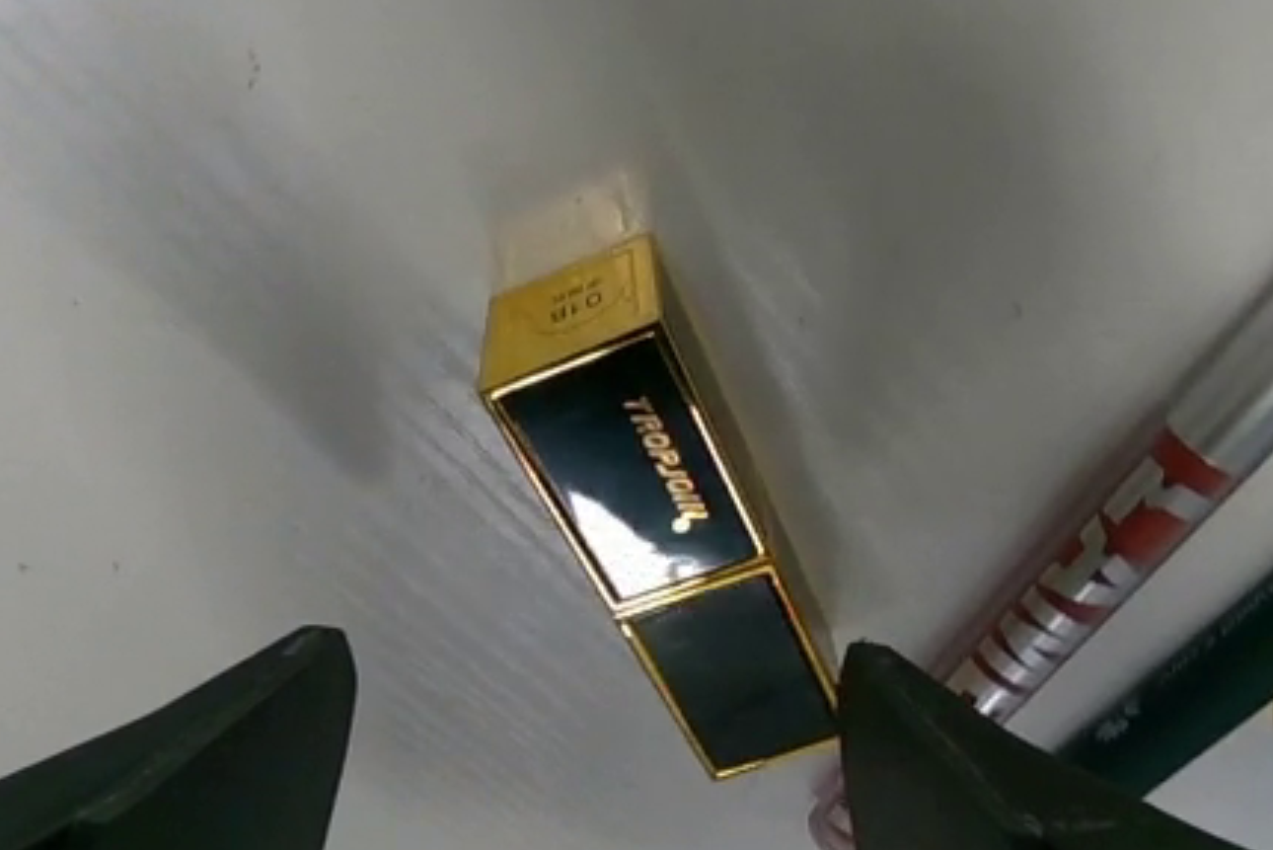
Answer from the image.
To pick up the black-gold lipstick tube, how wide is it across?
roughly 0.9 inches
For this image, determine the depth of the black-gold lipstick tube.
roughly 5.5 inches
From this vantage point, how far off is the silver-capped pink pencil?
roughly 6.0 inches
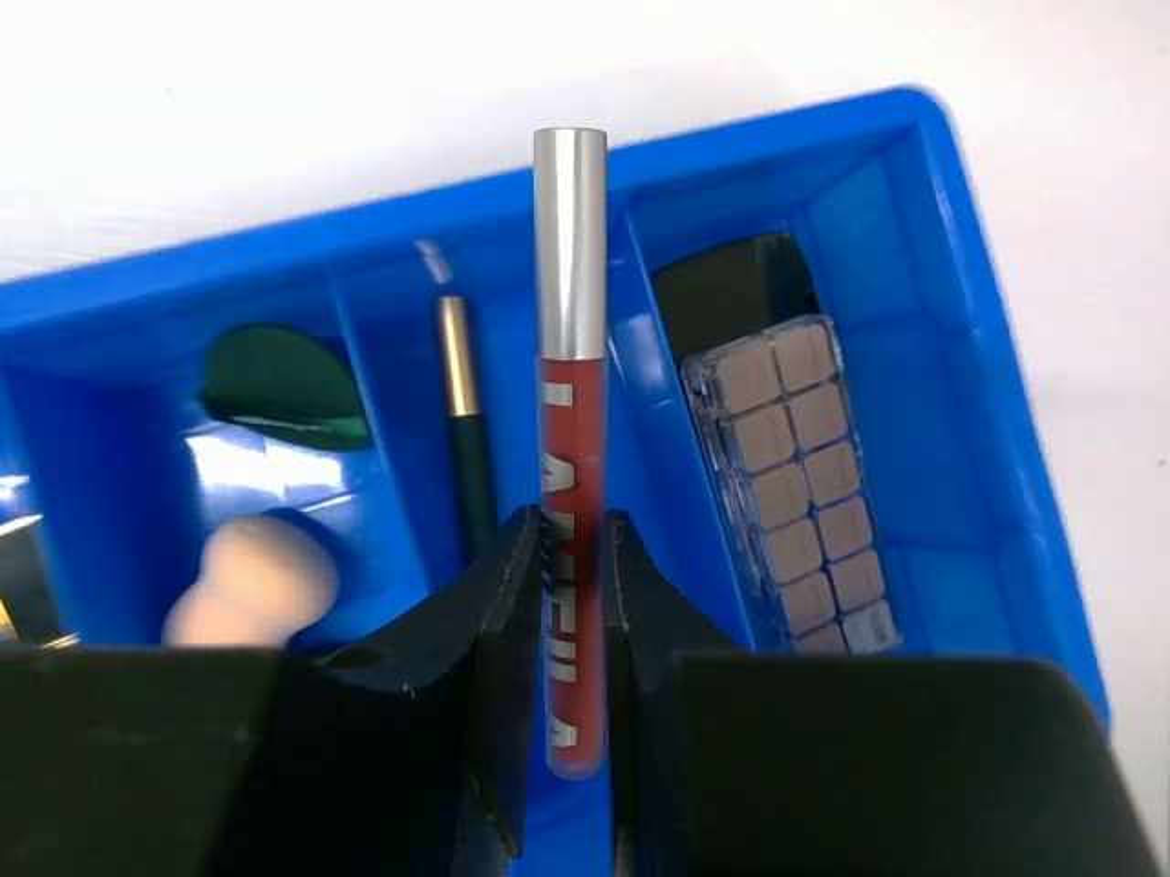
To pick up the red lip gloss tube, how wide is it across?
roughly 0.5 inches
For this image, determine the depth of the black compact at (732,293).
roughly 9.7 inches
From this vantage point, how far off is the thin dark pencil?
roughly 9.1 inches
